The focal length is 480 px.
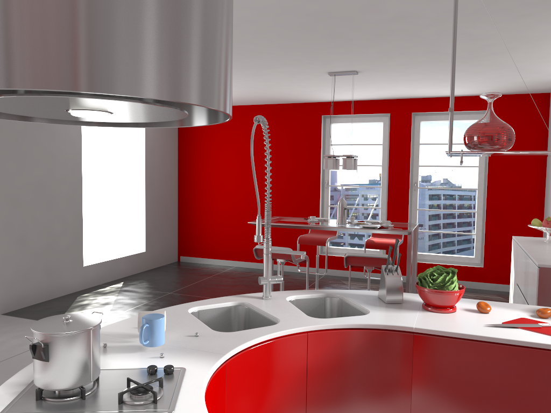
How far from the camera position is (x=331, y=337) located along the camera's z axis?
205cm

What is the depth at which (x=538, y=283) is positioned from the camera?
3.56 metres

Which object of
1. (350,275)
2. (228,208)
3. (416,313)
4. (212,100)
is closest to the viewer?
(212,100)

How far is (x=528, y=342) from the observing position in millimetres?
1874

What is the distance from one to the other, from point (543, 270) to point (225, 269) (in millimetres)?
4917

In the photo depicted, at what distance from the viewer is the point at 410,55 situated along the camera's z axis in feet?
14.1

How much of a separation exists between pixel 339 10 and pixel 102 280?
16.0 feet

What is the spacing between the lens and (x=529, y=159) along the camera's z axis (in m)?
6.18

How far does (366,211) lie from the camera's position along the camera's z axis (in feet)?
23.3

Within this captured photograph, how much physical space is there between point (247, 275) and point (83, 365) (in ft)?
19.1

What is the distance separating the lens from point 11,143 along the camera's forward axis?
5.06m

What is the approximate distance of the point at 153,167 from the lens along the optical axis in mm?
7432

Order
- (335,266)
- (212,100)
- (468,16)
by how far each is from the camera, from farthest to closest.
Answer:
(335,266) → (468,16) → (212,100)

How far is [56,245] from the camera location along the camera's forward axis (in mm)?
5690

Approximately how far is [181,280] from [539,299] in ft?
15.0

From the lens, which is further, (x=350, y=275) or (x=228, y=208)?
(x=228, y=208)

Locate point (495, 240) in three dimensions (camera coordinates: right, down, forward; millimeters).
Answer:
(2939, 457, 6380)

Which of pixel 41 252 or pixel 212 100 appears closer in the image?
pixel 212 100

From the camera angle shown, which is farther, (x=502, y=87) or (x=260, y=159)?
(x=260, y=159)

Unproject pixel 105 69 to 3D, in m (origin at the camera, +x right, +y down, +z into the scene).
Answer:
(-0.28, -0.23, 0.79)

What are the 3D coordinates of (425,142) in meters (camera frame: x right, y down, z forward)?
(2.12, -0.90, 6.74)

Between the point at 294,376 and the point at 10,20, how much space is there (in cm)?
168

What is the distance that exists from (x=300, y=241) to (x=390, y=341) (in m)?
3.94
